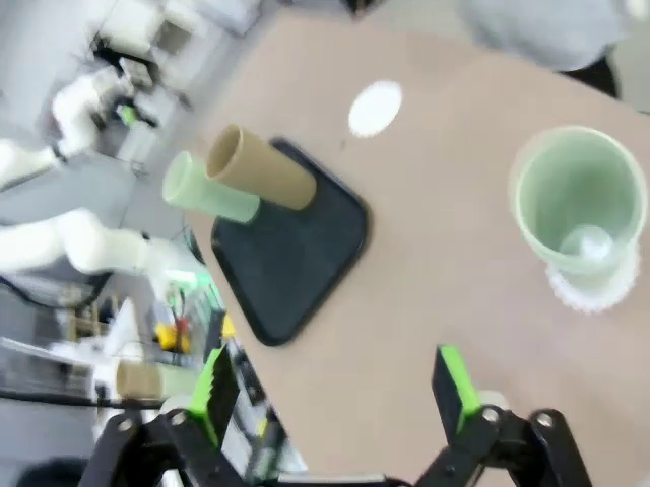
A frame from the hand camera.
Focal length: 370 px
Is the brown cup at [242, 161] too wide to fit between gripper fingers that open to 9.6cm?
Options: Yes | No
No
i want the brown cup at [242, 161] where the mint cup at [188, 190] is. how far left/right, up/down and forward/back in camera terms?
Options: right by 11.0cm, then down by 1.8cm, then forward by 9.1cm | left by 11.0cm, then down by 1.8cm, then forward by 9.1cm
left by 11.0cm, then down by 1.8cm, then forward by 9.1cm
